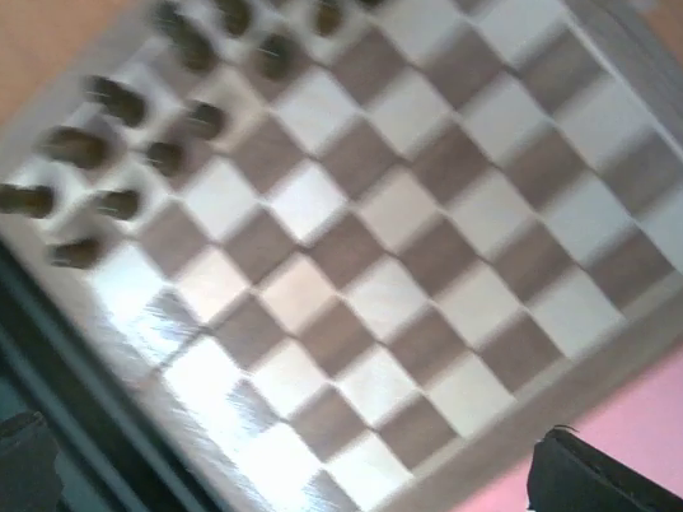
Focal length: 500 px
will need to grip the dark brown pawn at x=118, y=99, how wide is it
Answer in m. 0.013
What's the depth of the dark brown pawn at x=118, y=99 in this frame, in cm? 20.7
